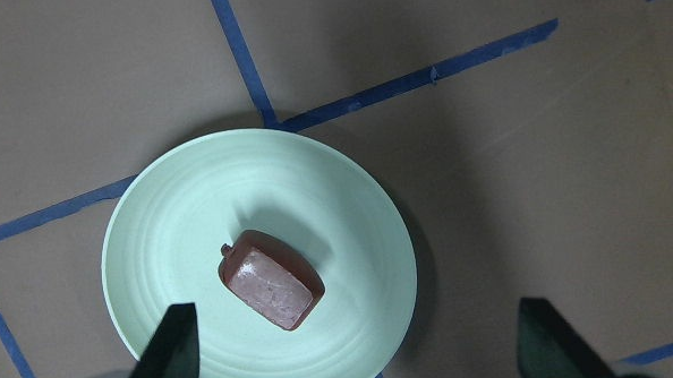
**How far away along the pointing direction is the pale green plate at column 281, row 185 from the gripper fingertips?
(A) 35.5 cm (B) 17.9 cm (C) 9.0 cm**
B

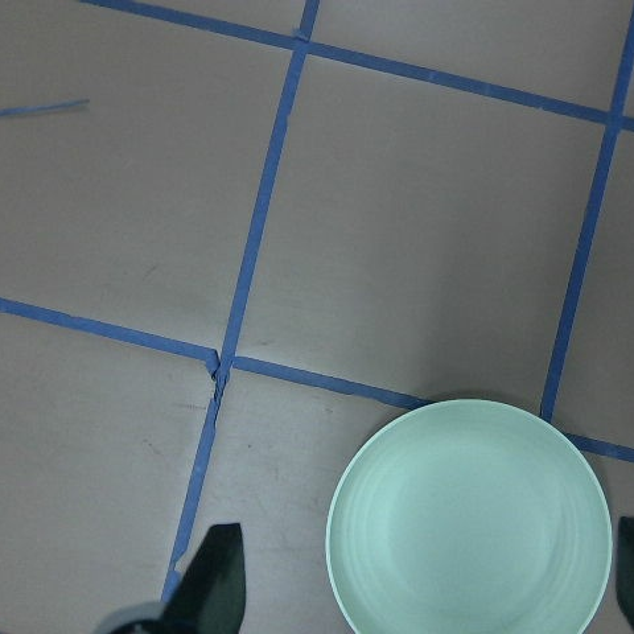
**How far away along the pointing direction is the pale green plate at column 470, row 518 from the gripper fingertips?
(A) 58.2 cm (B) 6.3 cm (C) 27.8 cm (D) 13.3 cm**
C

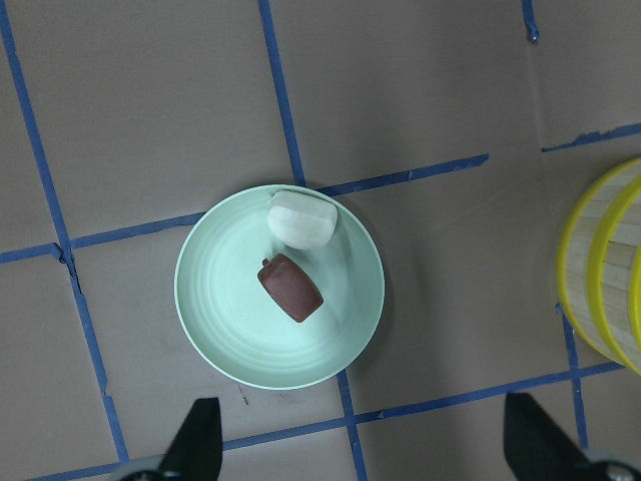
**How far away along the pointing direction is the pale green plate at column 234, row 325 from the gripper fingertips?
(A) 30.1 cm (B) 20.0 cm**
A

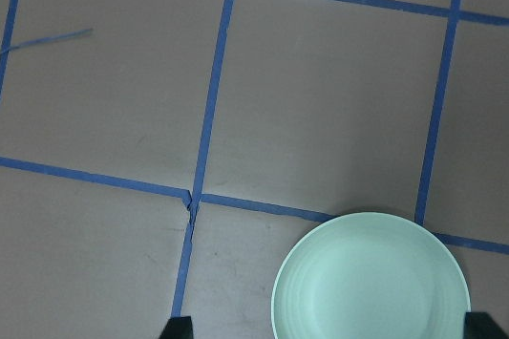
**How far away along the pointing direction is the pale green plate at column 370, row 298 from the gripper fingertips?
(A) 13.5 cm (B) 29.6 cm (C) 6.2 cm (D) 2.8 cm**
B

